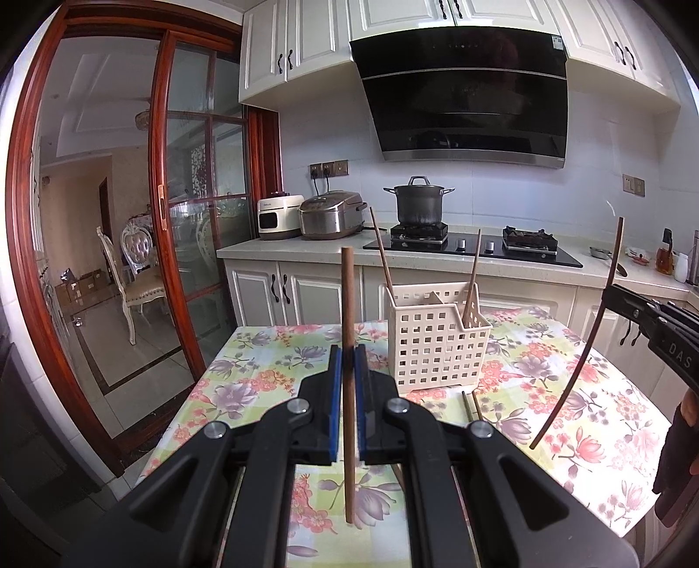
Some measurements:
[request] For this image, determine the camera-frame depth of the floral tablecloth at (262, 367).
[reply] 0.471 metres.
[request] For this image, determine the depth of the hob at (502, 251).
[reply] 0.839 metres.
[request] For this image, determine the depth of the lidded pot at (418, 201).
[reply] 0.982 metres.
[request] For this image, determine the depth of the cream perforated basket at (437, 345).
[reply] 0.356 metres.
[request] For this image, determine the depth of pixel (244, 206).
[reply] 1.601 metres.
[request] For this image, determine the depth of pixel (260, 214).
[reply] 1.331 metres.
